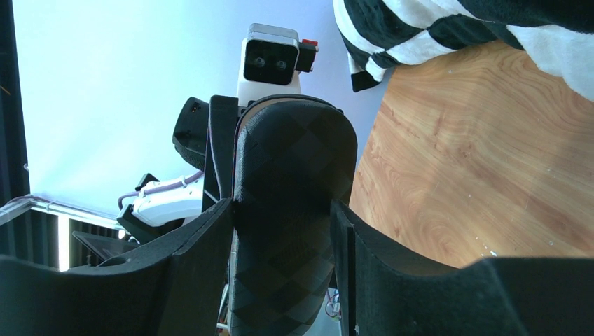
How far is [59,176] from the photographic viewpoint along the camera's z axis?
0.925 meters

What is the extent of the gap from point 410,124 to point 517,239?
30.7 cm

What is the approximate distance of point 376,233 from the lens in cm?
9.7

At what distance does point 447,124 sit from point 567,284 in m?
0.408

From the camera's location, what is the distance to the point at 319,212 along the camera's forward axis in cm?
15.6

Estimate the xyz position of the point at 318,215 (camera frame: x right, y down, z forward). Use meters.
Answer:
(0.013, 0.026, 0.156)

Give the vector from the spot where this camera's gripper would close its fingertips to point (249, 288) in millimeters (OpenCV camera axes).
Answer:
(-18, 47, 14)

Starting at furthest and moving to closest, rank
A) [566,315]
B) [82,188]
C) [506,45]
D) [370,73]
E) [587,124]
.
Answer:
[82,188] → [370,73] → [506,45] → [587,124] → [566,315]

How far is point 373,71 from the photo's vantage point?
696mm

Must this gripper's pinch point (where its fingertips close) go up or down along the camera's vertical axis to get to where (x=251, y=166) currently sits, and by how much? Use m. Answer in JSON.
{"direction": "up", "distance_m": 0.020}

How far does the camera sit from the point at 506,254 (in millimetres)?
247

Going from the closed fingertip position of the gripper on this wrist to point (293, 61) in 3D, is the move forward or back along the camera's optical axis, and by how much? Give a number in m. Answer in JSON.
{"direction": "forward", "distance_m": 0.093}

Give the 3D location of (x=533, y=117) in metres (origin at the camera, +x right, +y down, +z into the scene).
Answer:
(0.207, -0.042, 0.258)

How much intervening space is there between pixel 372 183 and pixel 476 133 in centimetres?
31.4

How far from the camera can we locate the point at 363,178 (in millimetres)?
704

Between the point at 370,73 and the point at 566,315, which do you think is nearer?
the point at 566,315

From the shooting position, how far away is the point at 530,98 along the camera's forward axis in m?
0.267

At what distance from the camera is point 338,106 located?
790mm

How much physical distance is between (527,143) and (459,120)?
0.120m

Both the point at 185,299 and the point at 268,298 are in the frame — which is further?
the point at 268,298

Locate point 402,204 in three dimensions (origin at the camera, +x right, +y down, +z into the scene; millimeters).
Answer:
(168, 59, 467)

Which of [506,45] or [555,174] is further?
[506,45]

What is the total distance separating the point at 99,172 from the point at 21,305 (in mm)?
1034

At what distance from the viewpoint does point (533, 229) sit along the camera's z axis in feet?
0.751

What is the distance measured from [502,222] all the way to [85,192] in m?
1.079

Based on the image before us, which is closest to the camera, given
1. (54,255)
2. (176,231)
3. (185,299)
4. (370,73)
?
(185,299)

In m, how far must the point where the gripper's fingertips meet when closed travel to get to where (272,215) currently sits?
0.008
